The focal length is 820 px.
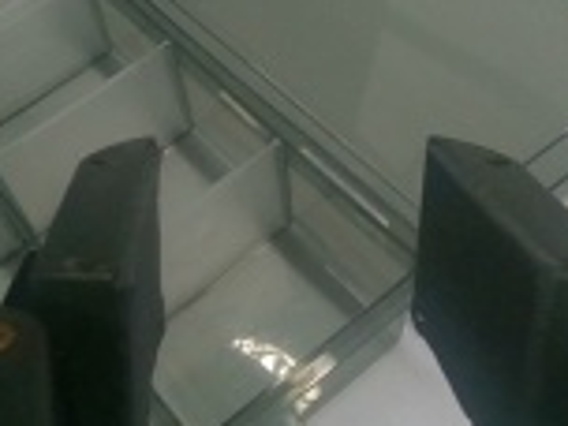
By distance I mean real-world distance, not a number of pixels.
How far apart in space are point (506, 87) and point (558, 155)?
0.096 ft

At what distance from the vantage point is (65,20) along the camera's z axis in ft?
0.850

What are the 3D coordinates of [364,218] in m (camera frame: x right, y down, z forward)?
(0.019, 0.001, 0.203)

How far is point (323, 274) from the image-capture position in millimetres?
232

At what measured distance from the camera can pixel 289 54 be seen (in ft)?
0.907

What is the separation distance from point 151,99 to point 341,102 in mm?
64

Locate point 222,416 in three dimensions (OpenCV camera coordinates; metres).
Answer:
(-0.016, 0.053, 0.213)

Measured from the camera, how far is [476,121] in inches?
10.10

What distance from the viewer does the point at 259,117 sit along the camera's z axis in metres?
0.214

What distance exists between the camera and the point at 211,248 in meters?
0.218

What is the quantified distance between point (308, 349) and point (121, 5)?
118 mm

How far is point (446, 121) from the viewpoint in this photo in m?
0.257

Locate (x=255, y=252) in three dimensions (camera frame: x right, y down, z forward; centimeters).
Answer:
(-0.9, 1.1, 23.6)

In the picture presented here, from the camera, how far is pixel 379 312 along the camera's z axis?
0.184 meters

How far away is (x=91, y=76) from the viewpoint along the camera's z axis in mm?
278

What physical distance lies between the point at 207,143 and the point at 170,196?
0.022 m
